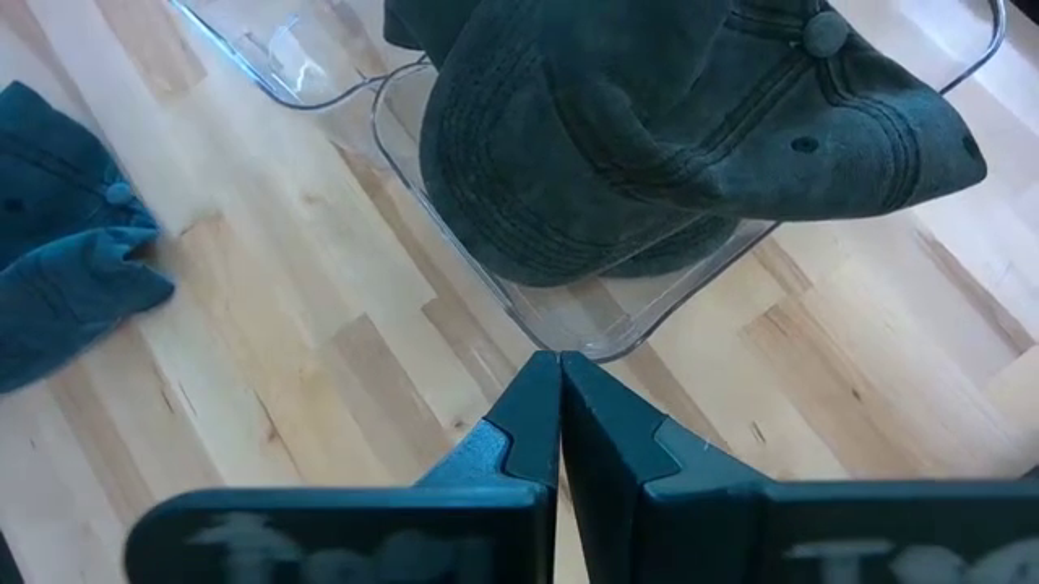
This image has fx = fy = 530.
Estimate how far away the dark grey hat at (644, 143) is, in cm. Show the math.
Actual span ≈ 22.7 cm
Opposite edges: (419, 143), (976, 143)
Apparent span = 976 - 419 = 557 px
Depth = focal length · actual span / apparent span = 530 · 22.7 / 557 = 21.6 cm
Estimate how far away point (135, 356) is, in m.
0.352
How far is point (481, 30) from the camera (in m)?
0.214
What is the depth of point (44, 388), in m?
0.355
